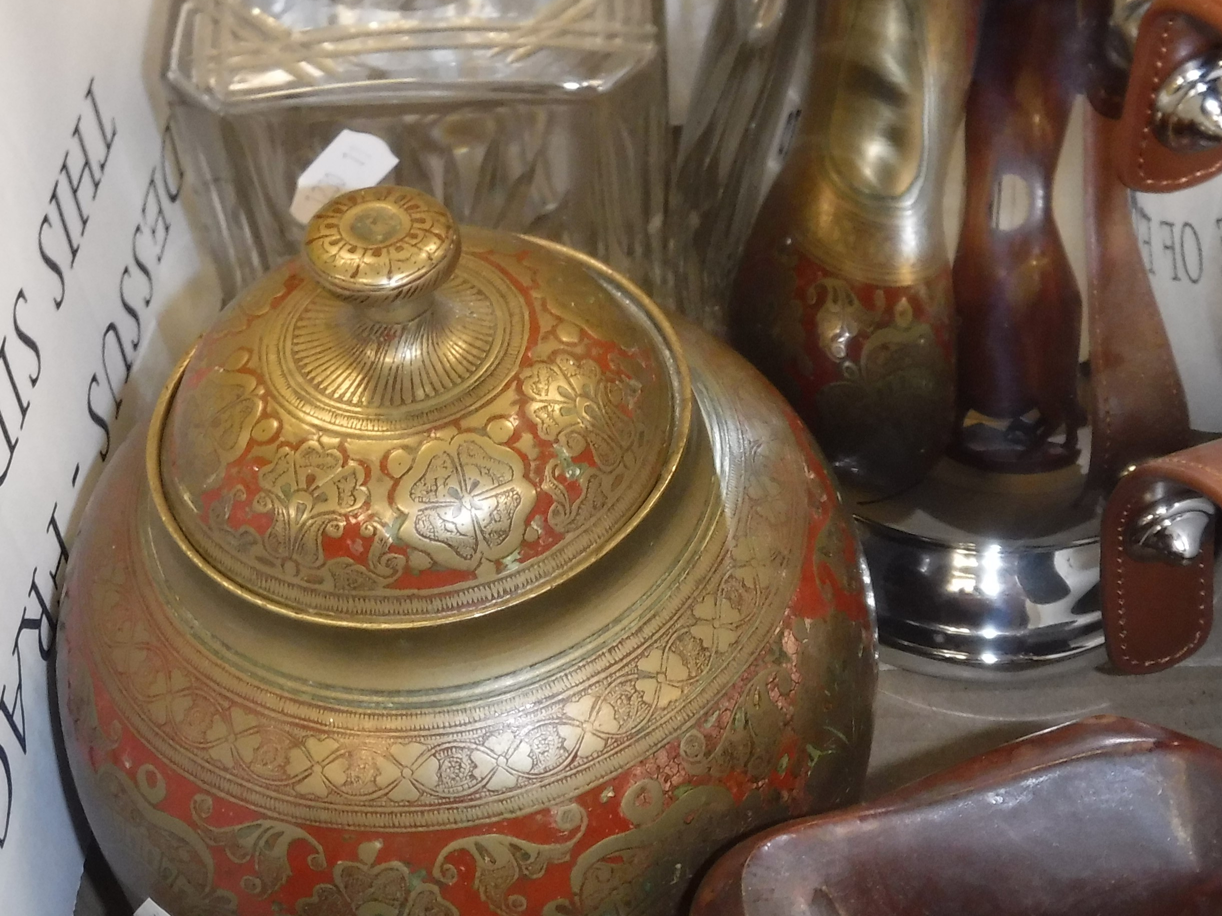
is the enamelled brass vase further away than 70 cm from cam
No.
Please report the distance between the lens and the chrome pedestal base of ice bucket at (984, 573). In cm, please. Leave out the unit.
68.0
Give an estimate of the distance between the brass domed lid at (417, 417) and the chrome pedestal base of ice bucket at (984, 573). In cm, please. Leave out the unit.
24.3
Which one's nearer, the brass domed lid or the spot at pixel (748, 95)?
brass domed lid
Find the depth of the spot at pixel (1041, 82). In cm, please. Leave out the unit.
55.8
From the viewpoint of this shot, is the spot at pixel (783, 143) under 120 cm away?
Yes.
